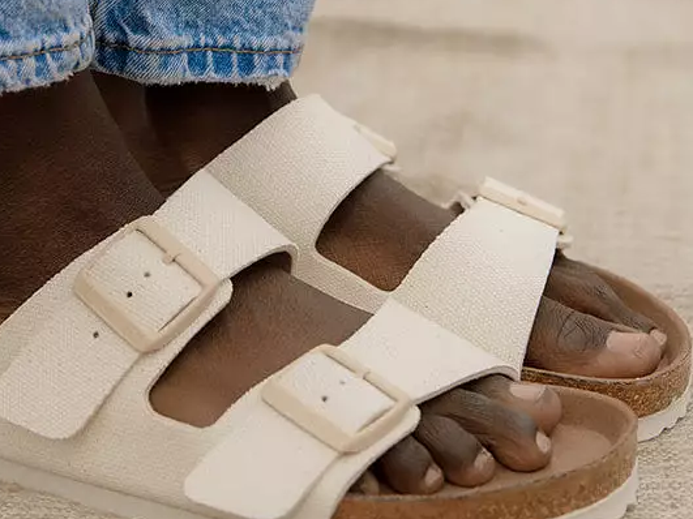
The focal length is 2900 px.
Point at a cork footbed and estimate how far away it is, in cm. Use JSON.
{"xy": [355, 518], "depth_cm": 89.7}
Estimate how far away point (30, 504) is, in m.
0.945
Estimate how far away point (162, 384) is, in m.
0.937
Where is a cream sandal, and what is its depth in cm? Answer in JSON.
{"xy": [261, 442], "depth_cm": 90.3}
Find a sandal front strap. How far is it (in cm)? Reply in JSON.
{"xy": [328, 420], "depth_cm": 90.2}
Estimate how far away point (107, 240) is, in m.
0.949
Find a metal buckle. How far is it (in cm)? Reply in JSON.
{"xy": [119, 305], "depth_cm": 93.4}
